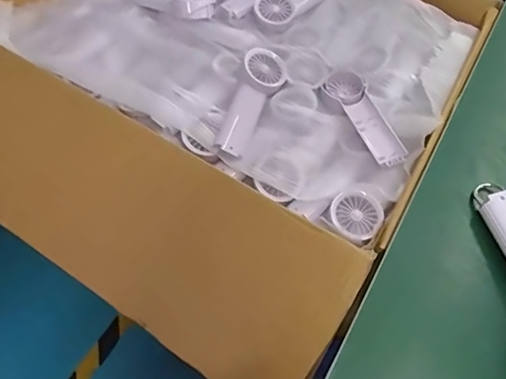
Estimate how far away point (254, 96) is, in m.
0.58
